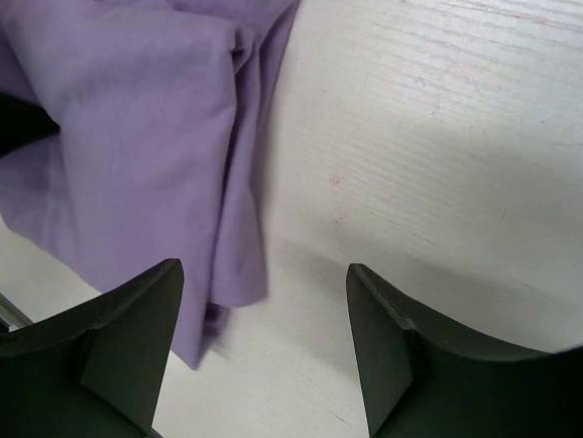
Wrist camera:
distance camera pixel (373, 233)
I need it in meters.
0.200 meters.
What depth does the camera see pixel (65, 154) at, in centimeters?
27.9 centimeters.
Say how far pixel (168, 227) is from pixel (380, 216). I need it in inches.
5.0 inches.
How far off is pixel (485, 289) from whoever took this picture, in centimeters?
17.9 centimeters.
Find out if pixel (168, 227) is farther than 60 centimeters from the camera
No.
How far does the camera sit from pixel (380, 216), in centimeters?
19.5 centimeters.
